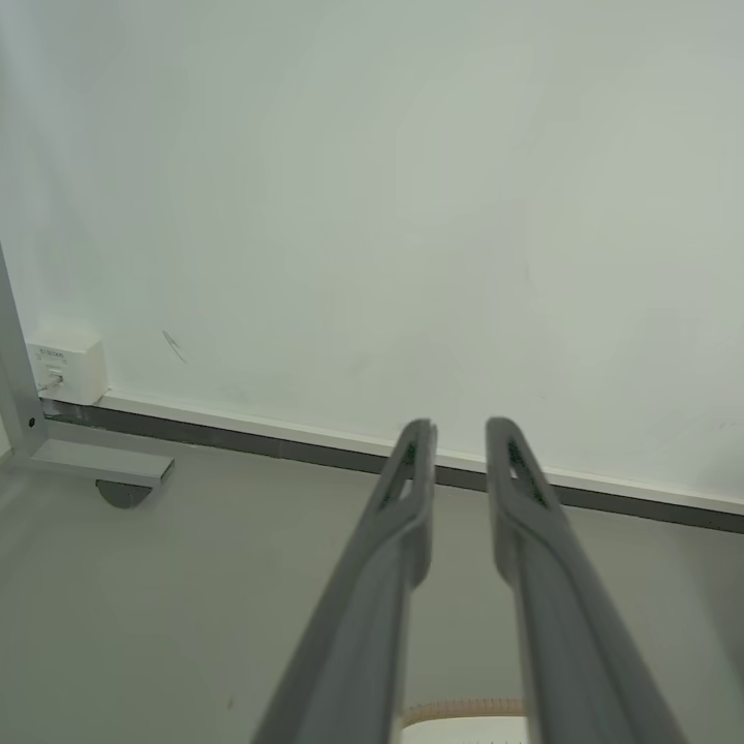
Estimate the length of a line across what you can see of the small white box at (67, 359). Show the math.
Physical span ~ 10.0 cm
Opposite edges: (67, 331), (67, 401)
Span in pixels = 401 - 331 = 70 px
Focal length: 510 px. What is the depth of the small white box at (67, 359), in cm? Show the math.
Distance = focal length * physical span / span in pixels = 510 * 10.0 / 70 = 72.9 cm
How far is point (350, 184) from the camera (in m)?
0.596
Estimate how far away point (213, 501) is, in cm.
71.3
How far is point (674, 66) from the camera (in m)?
0.527
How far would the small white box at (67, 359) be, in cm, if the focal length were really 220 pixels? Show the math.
Distance = focal length * physical span / span in pixels = 220 * 10.0 / 70 = 31.4 cm
